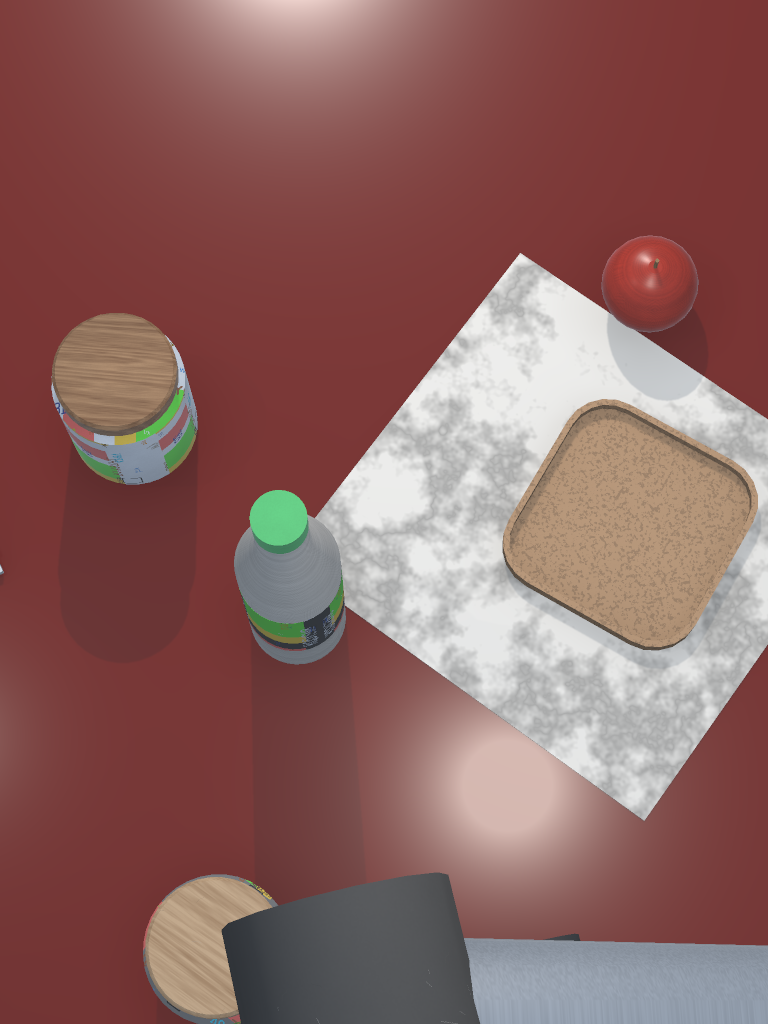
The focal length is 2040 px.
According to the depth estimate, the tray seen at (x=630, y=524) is 1.29 metres from the camera.
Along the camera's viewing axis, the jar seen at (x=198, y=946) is 1.13 metres out.
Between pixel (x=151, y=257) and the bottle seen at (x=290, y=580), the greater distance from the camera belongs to pixel (x=151, y=257).
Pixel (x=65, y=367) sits 1.21 metres from the camera.
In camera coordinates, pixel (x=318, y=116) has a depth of 1.38 metres.
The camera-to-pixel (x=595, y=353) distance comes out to 1.33 metres.
